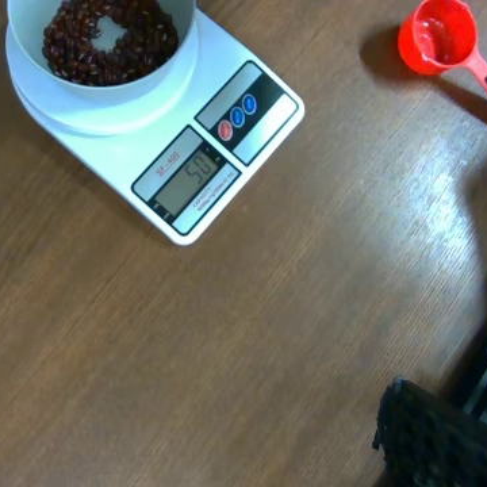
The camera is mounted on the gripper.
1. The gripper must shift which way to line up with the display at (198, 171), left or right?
Right
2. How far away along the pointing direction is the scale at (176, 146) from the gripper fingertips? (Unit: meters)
0.260 meters
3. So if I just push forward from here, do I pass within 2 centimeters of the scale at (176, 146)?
Yes
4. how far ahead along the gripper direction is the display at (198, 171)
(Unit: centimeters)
25.3 centimeters
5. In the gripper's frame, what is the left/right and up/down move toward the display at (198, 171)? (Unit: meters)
Right 0.013 meters / down 0.025 meters
